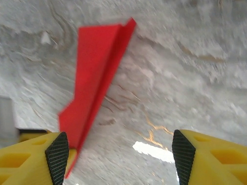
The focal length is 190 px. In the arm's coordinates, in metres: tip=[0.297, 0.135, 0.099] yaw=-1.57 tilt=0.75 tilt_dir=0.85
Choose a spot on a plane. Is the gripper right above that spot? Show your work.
Plane: pixel (95, 73)
Spot straight below the gripper: (178, 110)
Offset right in the picture ≈ -0.091 m
Offset up in the picture ≈ 0.034 m
Picture right, in the arm's axes = (cos(yaw), sin(yaw)) = (cos(-1.57), sin(-1.57)) = (0.001, -1.000)
Picture up, in the arm's axes = (-sin(yaw), cos(yaw)) = (1.000, 0.001)
Move = offset right · picture right + offset up · picture up = -0.091 · (0.001, -1.000) + 0.034 · (1.000, 0.001) = (0.034, 0.091) m
Target = tip + move = (0.297, 0.135) + (0.034, 0.091) = (0.331, 0.226) m
Distance to move = √(0.034² + 0.091²) = 0.097 m
Lined up (within 0.02 m)? 0.097 ≥ 0.02, so no
